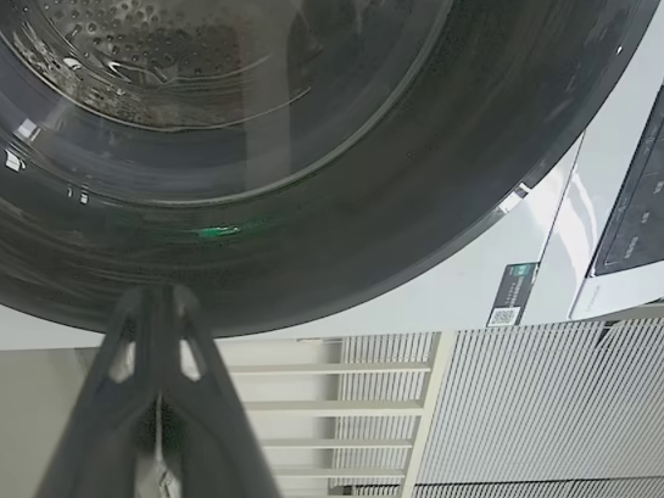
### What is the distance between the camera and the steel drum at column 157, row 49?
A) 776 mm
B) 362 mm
B

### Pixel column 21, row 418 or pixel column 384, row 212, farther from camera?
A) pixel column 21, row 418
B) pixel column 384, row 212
A

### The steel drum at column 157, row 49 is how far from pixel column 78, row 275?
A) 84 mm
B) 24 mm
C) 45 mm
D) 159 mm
D

